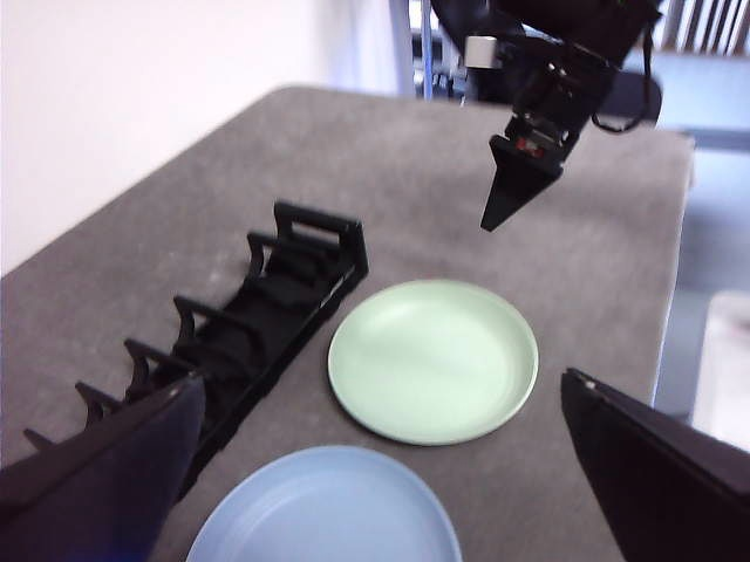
How close are the fingertips to the green plate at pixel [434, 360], distance-wise? Measure in centimetres.
Answer: approx 40.7 cm
